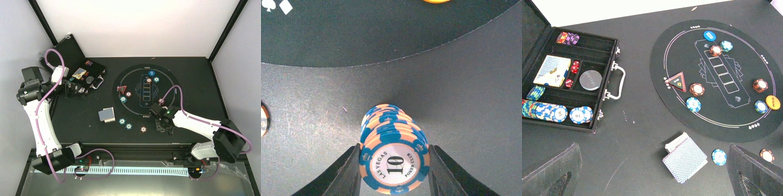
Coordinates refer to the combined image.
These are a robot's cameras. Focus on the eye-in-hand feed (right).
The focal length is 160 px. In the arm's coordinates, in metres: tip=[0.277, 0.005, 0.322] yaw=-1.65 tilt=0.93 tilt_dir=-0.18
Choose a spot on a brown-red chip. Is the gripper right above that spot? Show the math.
Brown-red chip: at (696, 89)
Spot straight below the gripper: (635, 174)
Offset right in the image ≈ 0.168 m
Offset up in the image ≈ 0.234 m
Image right, in the arm's axes = (cos(yaw), sin(yaw)) = (cos(-1.65), sin(-1.65)) = (-0.079, -0.997)
Image up, in the arm's axes = (-sin(yaw), cos(yaw)) = (0.997, -0.079)
Move = offset right × image right + offset up × image up = 0.168 × (-0.079, -0.997) + 0.234 × (0.997, -0.079) = (0.220, -0.186) m
Target = tip + move = (0.277, 0.005) + (0.220, -0.186) = (0.497, -0.181) m
Distance to move = √(0.220² + (-0.186)²) = 0.288 m
Lined up (within 0.02 m)? 0.288 ≥ 0.02, so no
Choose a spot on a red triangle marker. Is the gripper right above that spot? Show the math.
Red triangle marker: at (678, 81)
Spot straight below the gripper: (635, 174)
Offset right in the image ≈ 0.117 m
Offset up in the image ≈ 0.262 m
Image right, in the arm's axes = (cos(yaw), sin(yaw)) = (cos(-1.65), sin(-1.65)) = (-0.079, -0.997)
Image up, in the arm's axes = (-sin(yaw), cos(yaw)) = (0.997, -0.079)
Move = offset right × image right + offset up × image up = 0.117 × (-0.079, -0.997) + 0.262 × (0.997, -0.079) = (0.252, -0.137) m
Target = tip + move = (0.277, 0.005) + (0.252, -0.137) = (0.529, -0.132) m
Distance to move = √(0.252² + (-0.137)²) = 0.287 m
Lined up (within 0.02 m)? 0.287 ≥ 0.02, so no
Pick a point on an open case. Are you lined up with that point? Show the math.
Open case: at (610, 53)
Spot straight below the gripper: (635, 174)
Offset right in the image ≈ -0.098 m
Offset up in the image ≈ 0.323 m
Image right, in the arm's axes = (cos(yaw), sin(yaw)) = (cos(-1.65), sin(-1.65)) = (-0.079, -0.997)
Image up, in the arm's axes = (-sin(yaw), cos(yaw)) = (0.997, -0.079)
Move = offset right × image right + offset up × image up = -0.098 × (-0.079, -0.997) + 0.323 × (0.997, -0.079) = (0.330, 0.072) m
Target = tip + move = (0.277, 0.005) + (0.330, 0.072) = (0.607, 0.077) m
Distance to move = √(0.330² + 0.072²) = 0.338 m
Lined up (within 0.02 m)? 0.338 ≥ 0.02, so no
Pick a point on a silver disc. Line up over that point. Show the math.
Silver disc: at (591, 78)
Spot straight below the gripper: (635, 174)
Offset right in the image ≈ -0.138 m
Offset up in the image ≈ 0.238 m
Image right, in the arm's axes = (cos(yaw), sin(yaw)) = (cos(-1.65), sin(-1.65)) = (-0.079, -0.997)
Image up, in the arm's axes = (-sin(yaw), cos(yaw)) = (0.997, -0.079)
Move = offset right × image right + offset up × image up = -0.138 × (-0.079, -0.997) + 0.238 × (0.997, -0.079) = (0.248, 0.119) m
Target = tip + move = (0.277, 0.005) + (0.248, 0.119) = (0.525, 0.124) m
Distance to move = √(0.248² + 0.119²) = 0.275 m
Already lined up (within 0.02 m)? 0.275 ≥ 0.02, so no
